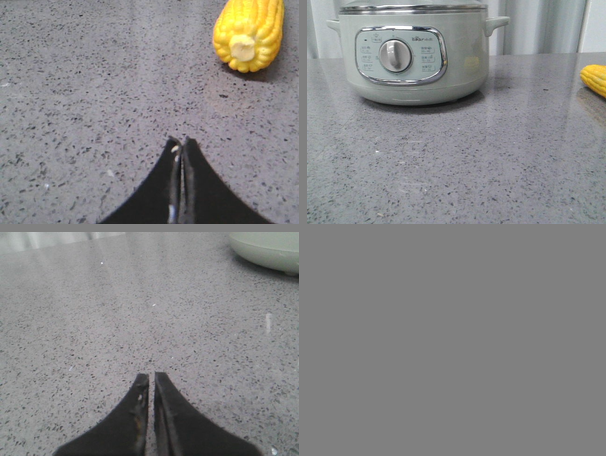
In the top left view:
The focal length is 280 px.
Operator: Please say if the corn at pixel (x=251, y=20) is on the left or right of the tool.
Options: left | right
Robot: right
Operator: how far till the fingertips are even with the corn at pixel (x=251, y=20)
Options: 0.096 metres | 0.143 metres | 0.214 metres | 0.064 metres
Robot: 0.096 metres
